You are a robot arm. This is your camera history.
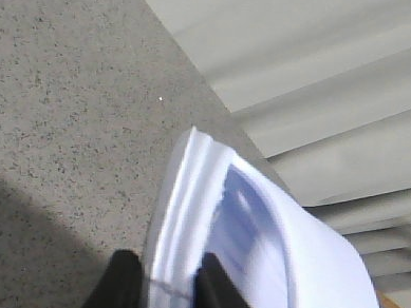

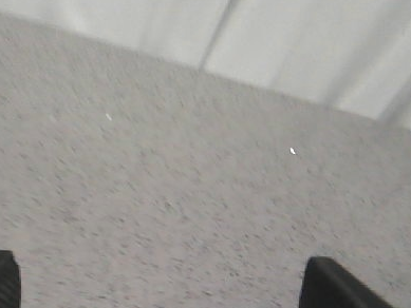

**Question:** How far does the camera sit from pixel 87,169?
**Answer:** 370 mm

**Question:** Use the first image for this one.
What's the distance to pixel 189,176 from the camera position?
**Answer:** 113 mm

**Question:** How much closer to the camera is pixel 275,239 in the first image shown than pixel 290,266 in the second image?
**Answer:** 237 mm

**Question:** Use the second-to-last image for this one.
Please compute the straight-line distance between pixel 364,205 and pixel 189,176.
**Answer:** 933 mm

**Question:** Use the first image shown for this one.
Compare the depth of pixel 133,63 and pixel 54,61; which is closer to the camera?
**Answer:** pixel 54,61

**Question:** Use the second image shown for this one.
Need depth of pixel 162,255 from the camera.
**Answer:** 347 mm

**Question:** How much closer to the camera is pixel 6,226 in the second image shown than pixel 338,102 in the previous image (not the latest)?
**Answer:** 421 mm

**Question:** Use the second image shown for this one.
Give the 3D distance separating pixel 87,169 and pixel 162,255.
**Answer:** 83 mm

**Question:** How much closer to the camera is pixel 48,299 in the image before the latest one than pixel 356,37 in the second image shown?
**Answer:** 281 mm

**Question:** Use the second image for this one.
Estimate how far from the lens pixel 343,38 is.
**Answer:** 607 mm

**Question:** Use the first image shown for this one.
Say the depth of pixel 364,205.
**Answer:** 994 mm

